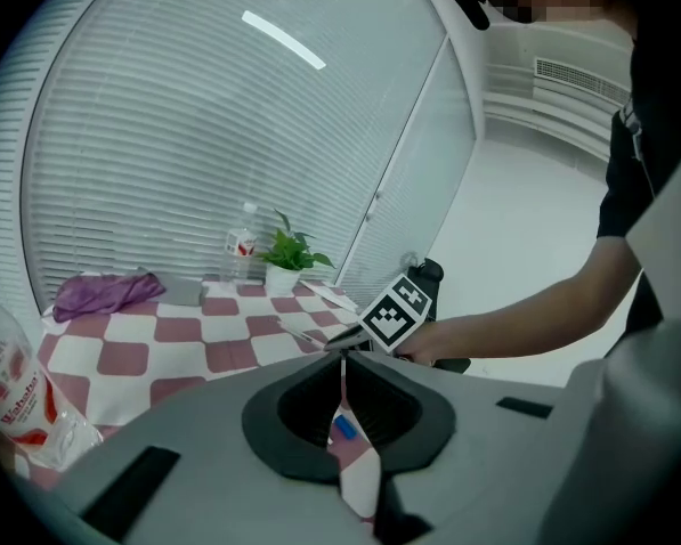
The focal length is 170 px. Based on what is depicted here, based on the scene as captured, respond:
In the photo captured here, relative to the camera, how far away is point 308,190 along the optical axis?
524mm

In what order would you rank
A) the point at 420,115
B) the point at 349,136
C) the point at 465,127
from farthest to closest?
the point at 465,127 → the point at 420,115 → the point at 349,136

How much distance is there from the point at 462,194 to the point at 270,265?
179.5cm

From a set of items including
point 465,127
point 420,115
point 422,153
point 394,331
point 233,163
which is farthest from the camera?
point 465,127

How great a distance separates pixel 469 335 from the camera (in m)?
0.197

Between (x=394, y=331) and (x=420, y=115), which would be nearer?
(x=394, y=331)

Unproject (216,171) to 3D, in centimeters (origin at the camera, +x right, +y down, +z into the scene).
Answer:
(-30.8, -24.7, 33.2)

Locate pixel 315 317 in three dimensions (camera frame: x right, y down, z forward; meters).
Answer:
(-0.070, 0.127, 0.473)

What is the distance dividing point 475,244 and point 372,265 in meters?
1.095

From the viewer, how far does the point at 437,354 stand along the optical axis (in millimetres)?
219

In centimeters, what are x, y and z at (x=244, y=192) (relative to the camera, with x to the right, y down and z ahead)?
(-26.0, -21.7, 40.5)

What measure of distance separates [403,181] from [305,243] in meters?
0.675

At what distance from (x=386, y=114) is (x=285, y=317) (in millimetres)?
827

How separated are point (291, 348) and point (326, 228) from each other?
45.7 centimetres

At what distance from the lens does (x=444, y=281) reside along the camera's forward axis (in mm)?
1478

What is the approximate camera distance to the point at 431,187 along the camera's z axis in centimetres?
103.5

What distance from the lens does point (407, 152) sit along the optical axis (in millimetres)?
723

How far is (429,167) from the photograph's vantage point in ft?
2.967

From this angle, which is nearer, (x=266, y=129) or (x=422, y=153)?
(x=266, y=129)

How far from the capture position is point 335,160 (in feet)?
1.717

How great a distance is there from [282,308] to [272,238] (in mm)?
228

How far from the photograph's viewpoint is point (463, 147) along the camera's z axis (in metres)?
1.104

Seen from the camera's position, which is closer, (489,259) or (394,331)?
(394,331)
